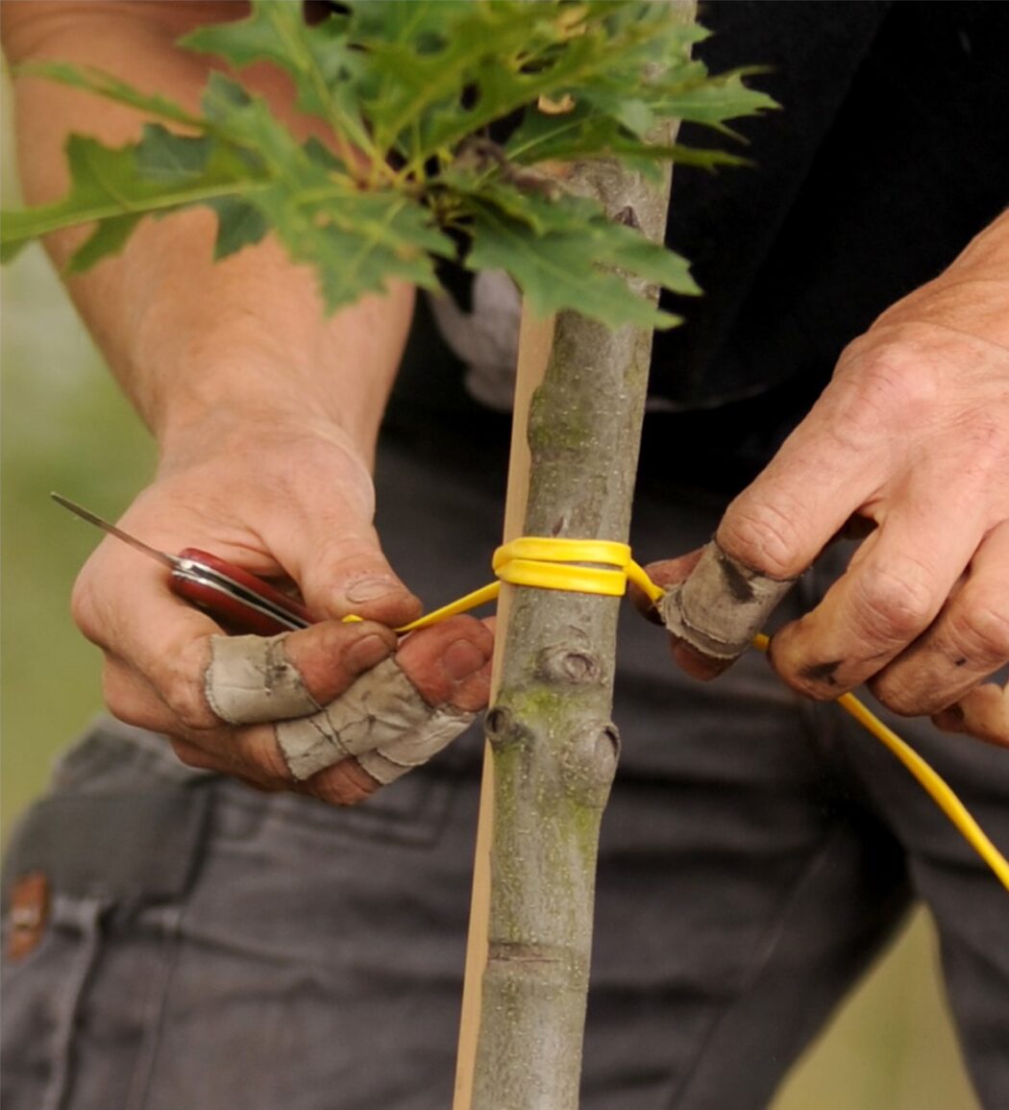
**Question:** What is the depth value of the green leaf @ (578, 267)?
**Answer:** 24.6 in.

